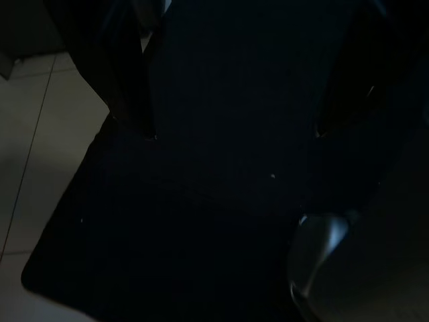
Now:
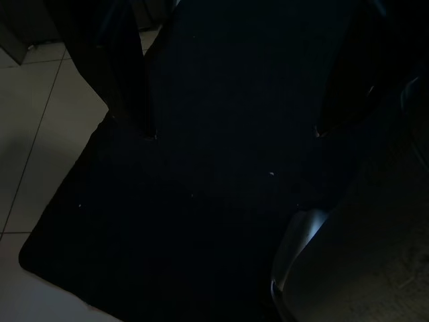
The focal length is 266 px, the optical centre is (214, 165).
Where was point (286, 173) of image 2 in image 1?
[288, 176]
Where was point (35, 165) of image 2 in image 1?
[30, 182]
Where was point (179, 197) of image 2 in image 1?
[183, 206]
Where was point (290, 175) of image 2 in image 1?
[292, 177]
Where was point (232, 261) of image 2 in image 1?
[241, 268]
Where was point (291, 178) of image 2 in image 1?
[294, 181]
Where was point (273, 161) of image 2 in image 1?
[274, 164]
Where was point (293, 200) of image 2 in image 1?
[297, 202]
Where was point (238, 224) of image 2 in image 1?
[245, 229]
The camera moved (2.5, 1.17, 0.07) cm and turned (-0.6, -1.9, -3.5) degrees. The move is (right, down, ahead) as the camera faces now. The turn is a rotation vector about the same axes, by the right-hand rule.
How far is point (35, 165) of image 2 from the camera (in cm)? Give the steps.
Match in image 1: (30, 182)
Lens distortion: small
Corrected for the turn = (30, 182) rotated by (0.6, 1.9, 3.5) degrees = (42, 168)
Parallax in x = 42 - 35 = 7 px, too small to triangulate
Depth by eye ≈ 86.5 cm
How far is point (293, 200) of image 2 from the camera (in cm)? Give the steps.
Match in image 1: (297, 202)
Lens distortion: small
Corrected for the turn = (297, 202) rotated by (0.6, 1.9, 3.5) degrees = (304, 205)
Parallax in x = 304 - 293 = 11 px
Pixels from centre = 304 - 214 = 90 px
Depth = (focal length · move right - pixels from centre · move ahead) / parallax = (266 · 2.5 - 90 · 0.07) / 11 = (665 - 6.3) / 11 = 658.7 / 11 = 59.9 cm
